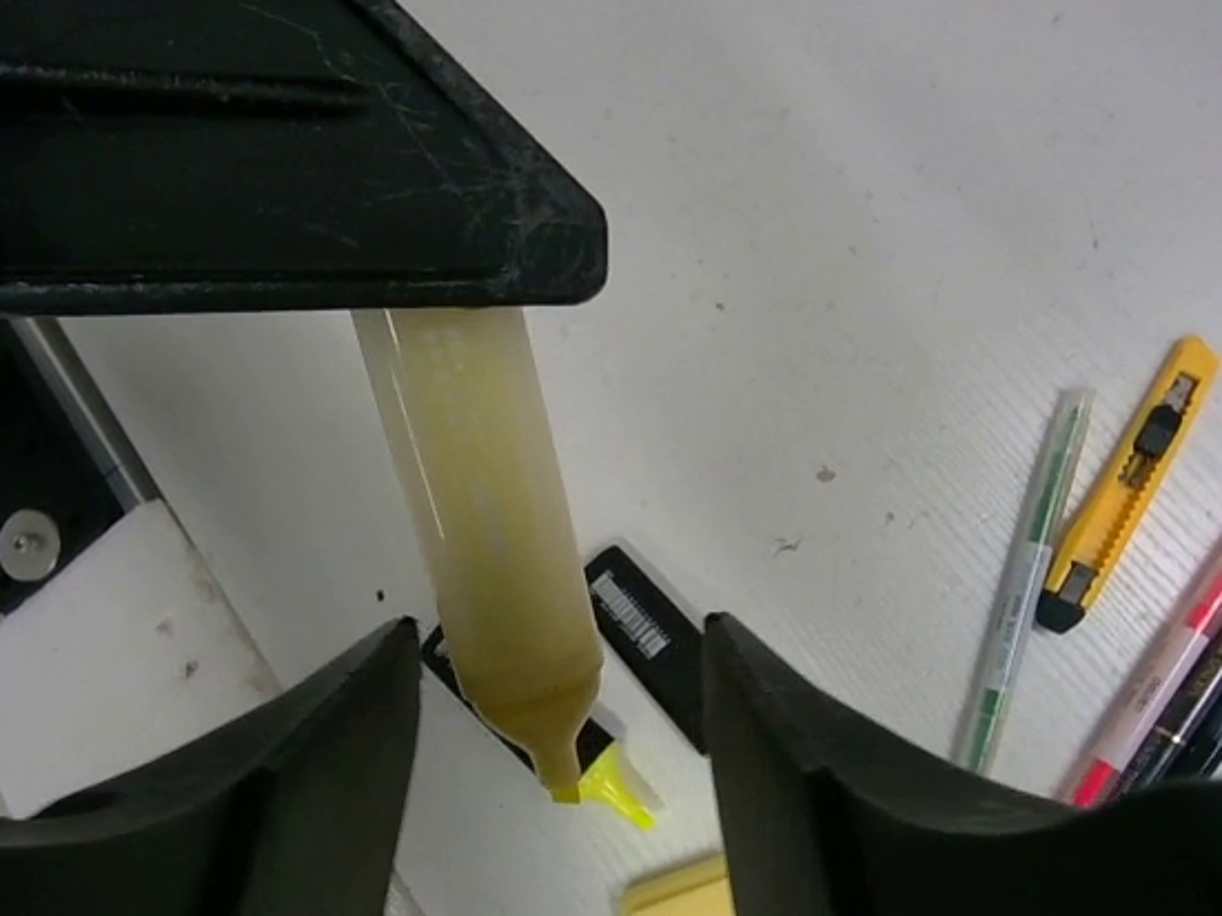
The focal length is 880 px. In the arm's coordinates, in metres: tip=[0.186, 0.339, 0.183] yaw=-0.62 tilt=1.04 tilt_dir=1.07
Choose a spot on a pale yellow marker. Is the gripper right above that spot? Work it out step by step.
Pale yellow marker: pixel (477, 493)
Going straight down, the gripper lands at: (561, 634)
Gap right in the picture ~ -0.005 m
Gap up in the picture ~ 0.020 m
Picture right, in the arm's axes = (cos(yaw), sin(yaw)) = (cos(-0.62), sin(-0.62)) = (0.814, -0.581)
Picture up, in the arm's axes = (-sin(yaw), cos(yaw)) = (0.581, 0.814)
Move = gap right * picture right + gap up * picture up = -0.005 * (0.814, -0.581) + 0.020 * (0.581, 0.814) = (0.008, 0.019) m
New position = tip + move = (0.186, 0.339) + (0.008, 0.019) = (0.194, 0.358) m
Length of the move = sqrt(0.008**2 + 0.019**2) = 0.021 m
Lined up (within 0.02 m)? 0.021 >= 0.02, so no
